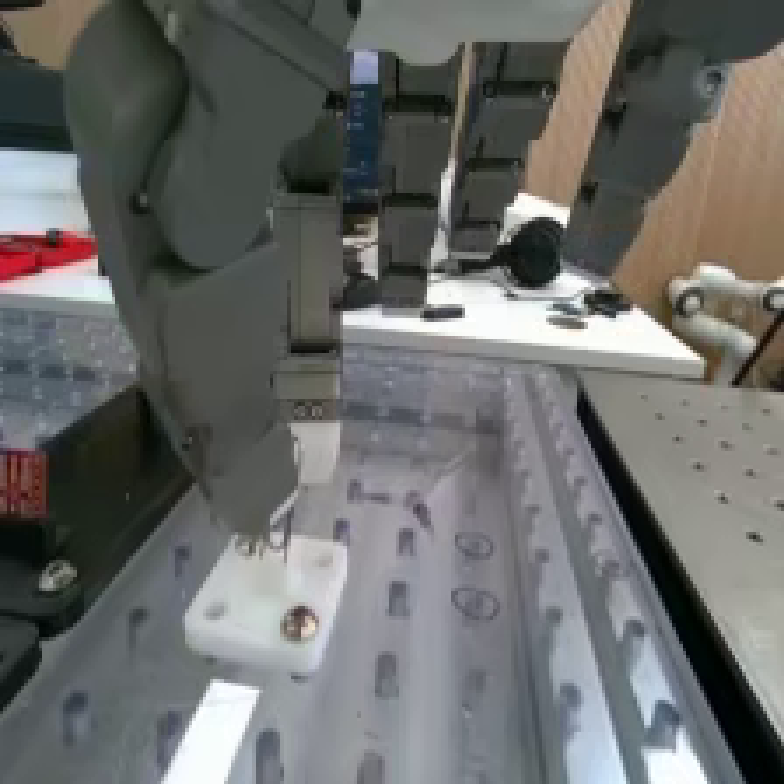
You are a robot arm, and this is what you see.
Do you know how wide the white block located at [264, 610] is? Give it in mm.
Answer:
I'd put it at 40 mm.
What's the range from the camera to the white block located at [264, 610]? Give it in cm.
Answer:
13.5 cm or so.
